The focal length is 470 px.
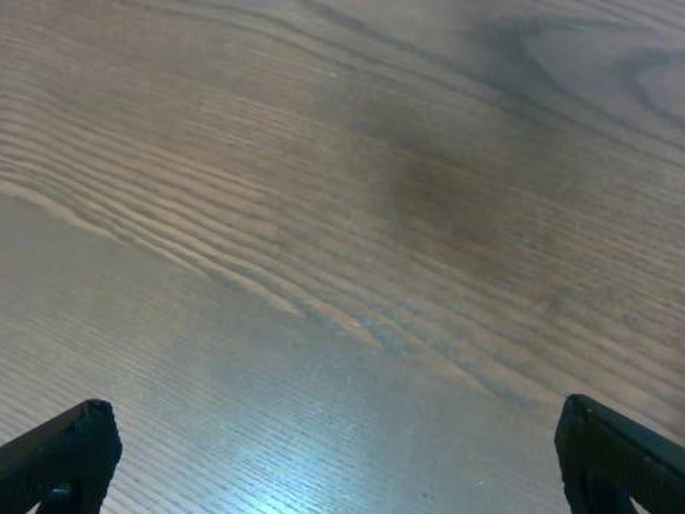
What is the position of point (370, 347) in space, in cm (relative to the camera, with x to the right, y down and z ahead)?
(1.9, 6.3, 32.2)

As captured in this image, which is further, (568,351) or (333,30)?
(333,30)

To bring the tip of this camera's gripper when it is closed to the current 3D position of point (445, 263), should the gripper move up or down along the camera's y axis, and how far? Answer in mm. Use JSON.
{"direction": "up", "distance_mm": 29}

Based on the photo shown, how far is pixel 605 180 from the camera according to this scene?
0.329m

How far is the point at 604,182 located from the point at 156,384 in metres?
0.350

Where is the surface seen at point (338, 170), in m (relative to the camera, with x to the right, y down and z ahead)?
(-0.003, -0.065, 0.348)

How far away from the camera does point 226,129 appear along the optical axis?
0.363 m

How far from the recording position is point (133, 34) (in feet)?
1.272

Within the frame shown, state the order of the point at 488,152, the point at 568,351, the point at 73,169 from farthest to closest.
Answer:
1. the point at 73,169
2. the point at 488,152
3. the point at 568,351

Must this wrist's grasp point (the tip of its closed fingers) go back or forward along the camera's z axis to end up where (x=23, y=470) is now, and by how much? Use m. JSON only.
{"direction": "back", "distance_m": 0.025}

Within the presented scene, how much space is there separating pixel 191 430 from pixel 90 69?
0.310 meters

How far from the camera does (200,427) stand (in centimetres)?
32.2

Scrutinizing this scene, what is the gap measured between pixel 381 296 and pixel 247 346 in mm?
102

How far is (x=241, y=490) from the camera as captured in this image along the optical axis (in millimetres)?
312

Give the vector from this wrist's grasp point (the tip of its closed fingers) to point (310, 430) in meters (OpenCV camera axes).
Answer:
(-0.018, 0.084, 0.220)

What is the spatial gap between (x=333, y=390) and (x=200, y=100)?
249 millimetres

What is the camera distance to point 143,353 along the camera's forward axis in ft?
1.100

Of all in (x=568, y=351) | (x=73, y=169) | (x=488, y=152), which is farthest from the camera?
(x=73, y=169)

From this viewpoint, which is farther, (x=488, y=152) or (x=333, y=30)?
(x=333, y=30)

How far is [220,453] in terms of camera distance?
31.7 centimetres

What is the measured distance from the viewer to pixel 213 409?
1.061 ft

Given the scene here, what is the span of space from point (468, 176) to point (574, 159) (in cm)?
7.5

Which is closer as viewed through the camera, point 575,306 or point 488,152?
point 575,306

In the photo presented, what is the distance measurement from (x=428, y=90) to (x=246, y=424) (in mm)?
279

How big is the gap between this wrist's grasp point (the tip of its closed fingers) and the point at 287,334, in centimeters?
23.7

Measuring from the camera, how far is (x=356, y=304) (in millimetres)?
328

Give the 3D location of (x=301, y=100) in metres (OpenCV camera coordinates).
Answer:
(-0.032, -0.122, 0.362)
